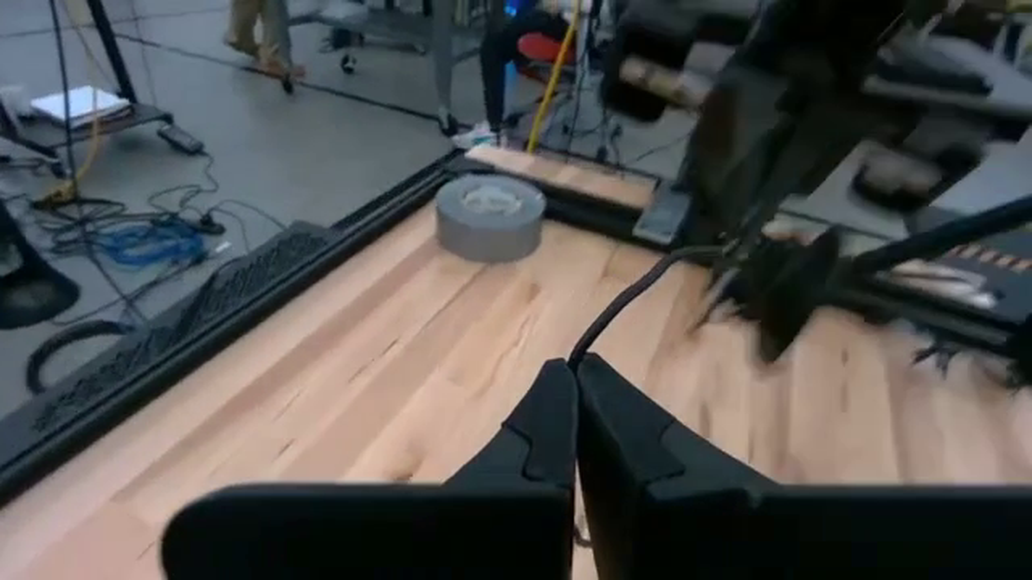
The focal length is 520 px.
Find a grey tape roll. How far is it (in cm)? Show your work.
Pixel: (489, 203)
Endpoints: (437, 219), (542, 219)
Span in the image = 542 - 437 = 105 px
Physical span ≈ 12.6 cm
Depth = focal length · physical span / span in the image = 520 · 12.6 / 105 = 62.4 cm
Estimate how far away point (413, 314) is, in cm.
54.4
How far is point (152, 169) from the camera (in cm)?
220.7
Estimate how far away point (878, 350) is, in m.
0.56
